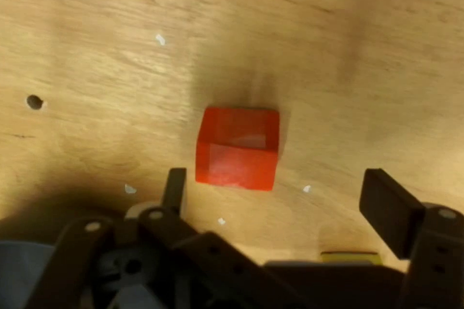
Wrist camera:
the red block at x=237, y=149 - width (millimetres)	39
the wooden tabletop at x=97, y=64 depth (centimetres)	19.1
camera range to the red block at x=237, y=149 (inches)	6.6
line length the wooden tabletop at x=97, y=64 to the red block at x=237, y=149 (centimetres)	9.0
